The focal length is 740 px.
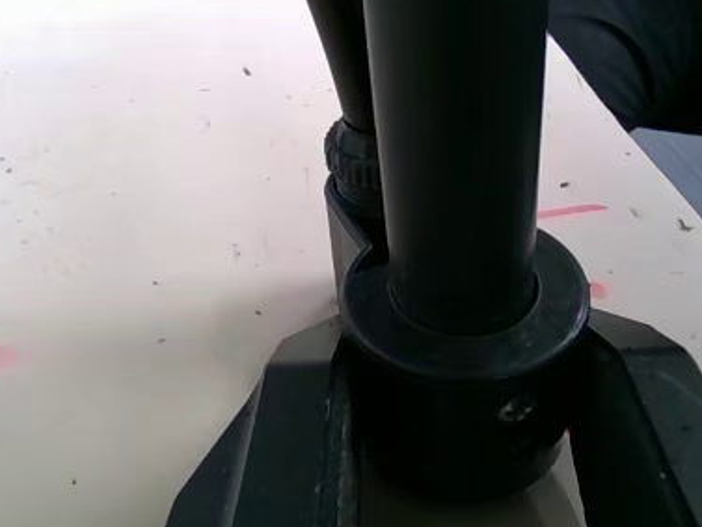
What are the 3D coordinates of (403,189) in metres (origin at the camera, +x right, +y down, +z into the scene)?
(0.005, -0.007, 0.070)

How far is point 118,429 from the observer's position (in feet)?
0.330

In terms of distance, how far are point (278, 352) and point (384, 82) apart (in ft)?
0.108

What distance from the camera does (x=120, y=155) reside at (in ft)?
0.471

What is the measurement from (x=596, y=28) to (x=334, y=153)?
554 mm

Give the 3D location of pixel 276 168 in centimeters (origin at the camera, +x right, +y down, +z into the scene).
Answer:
(-1.4, -1.8, 14.1)

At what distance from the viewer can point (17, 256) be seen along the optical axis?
12.4cm

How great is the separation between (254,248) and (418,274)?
0.183 feet

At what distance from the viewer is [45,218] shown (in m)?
0.130

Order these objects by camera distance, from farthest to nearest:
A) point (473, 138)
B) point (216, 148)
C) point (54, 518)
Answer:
point (216, 148)
point (54, 518)
point (473, 138)

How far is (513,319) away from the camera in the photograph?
77 mm

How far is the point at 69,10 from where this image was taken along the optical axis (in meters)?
0.183

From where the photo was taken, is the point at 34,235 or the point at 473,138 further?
the point at 34,235

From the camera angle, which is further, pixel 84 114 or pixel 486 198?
pixel 84 114

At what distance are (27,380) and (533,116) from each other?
3.16 inches

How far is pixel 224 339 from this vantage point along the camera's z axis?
11.1 centimetres

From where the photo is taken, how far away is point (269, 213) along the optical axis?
5.21 inches

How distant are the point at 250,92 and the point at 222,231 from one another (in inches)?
1.77

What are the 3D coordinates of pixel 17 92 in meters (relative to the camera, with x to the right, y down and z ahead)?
(-0.070, -0.036, 0.157)

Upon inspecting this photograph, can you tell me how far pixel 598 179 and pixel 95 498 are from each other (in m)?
0.109

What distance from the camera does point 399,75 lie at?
62 millimetres

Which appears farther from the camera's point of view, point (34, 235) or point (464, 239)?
point (34, 235)

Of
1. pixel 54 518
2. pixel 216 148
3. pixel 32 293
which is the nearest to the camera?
pixel 54 518
